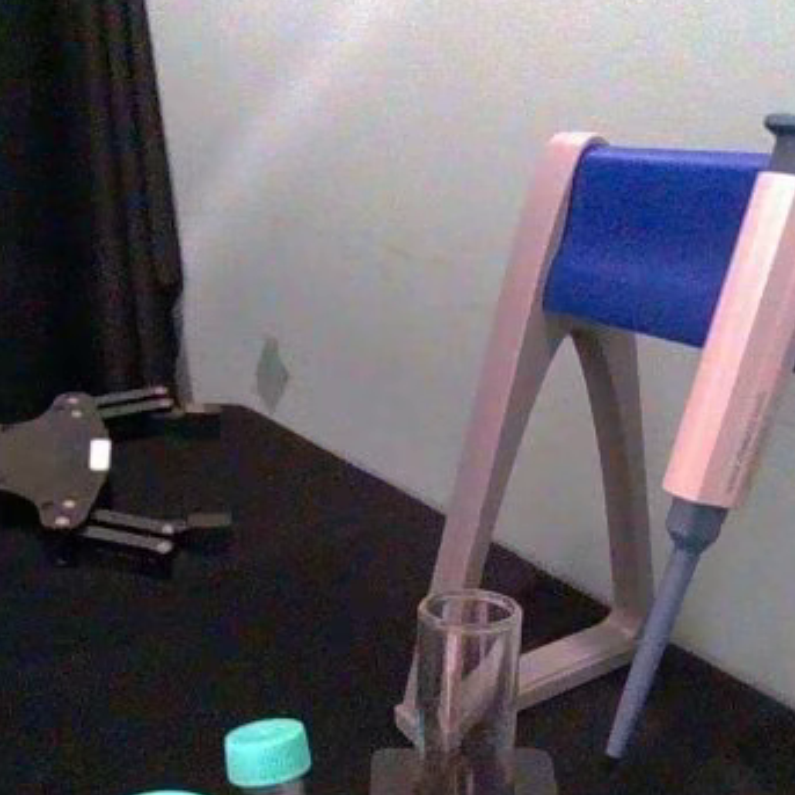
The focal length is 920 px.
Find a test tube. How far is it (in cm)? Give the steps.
Pixel: (462, 615)
Endpoints: (418, 775), (511, 777)
Size in pixels = √((511 − 418)² + (777 − 775)²) = 93 px
True size ≈ 1.4 cm
Distance = focal length × true size / size in pixels = 920 × 1.4 / 93 = 13.8 cm
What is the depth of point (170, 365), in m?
1.02
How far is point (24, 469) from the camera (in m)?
0.39
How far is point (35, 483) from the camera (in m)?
0.38
